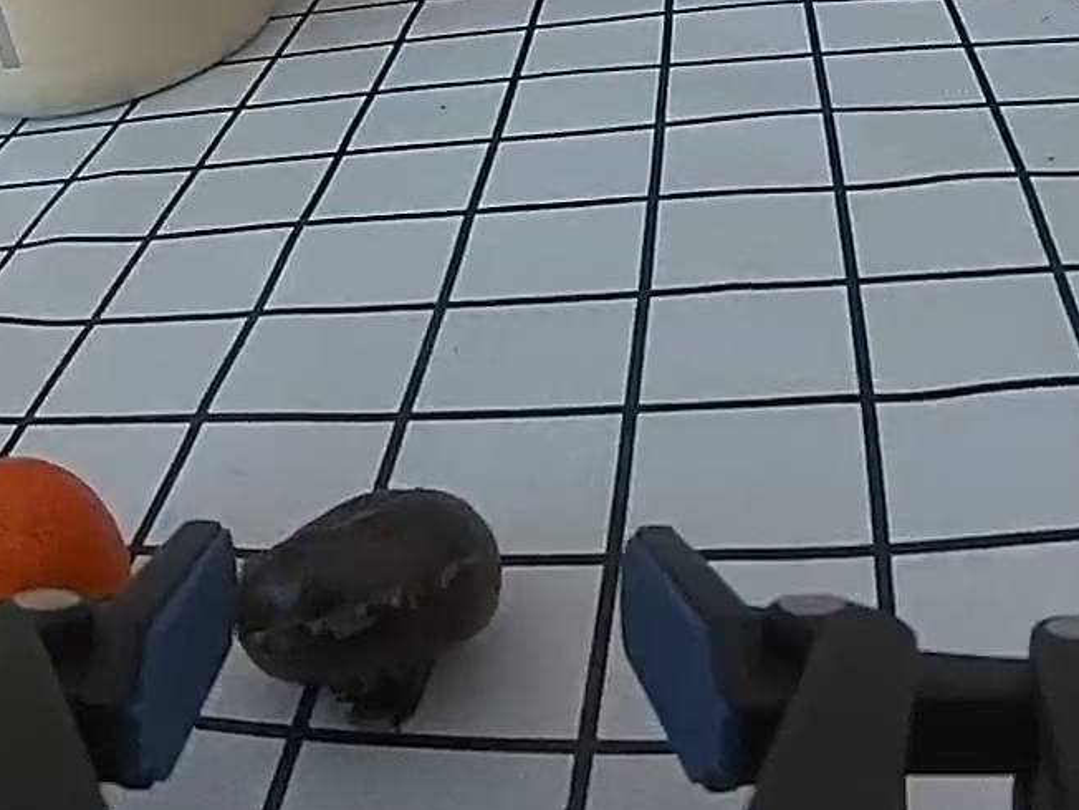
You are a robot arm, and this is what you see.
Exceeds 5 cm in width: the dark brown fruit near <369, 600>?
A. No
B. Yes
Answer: A
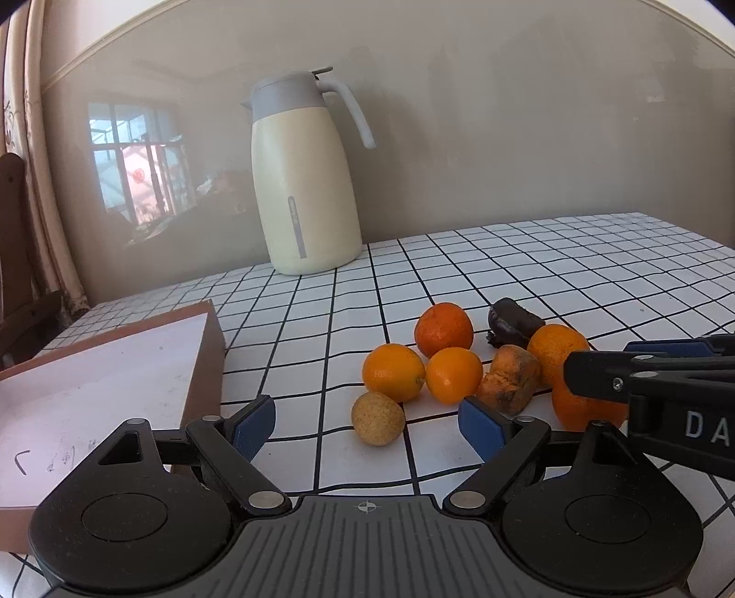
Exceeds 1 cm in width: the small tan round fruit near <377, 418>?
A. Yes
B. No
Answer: A
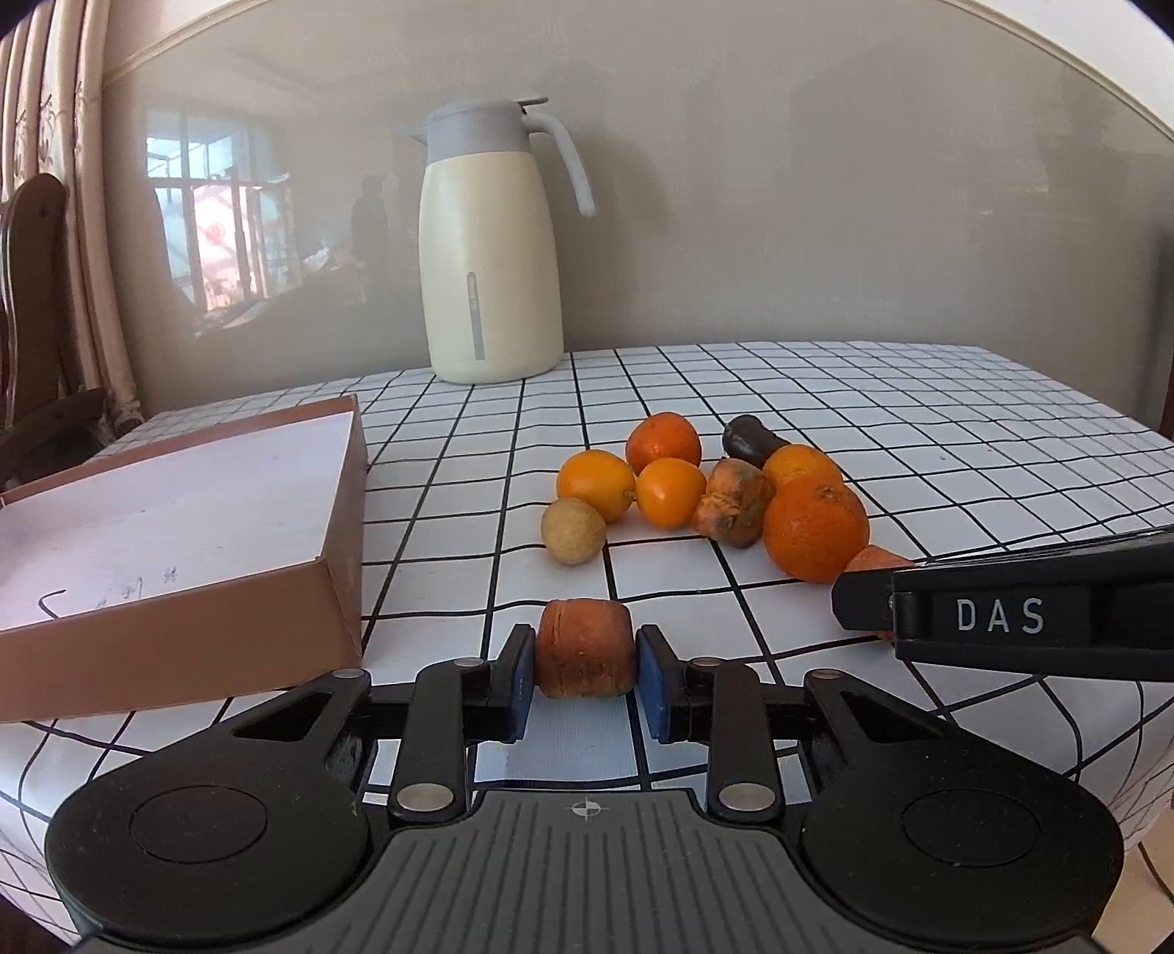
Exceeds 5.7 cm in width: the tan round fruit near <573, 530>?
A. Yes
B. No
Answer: B
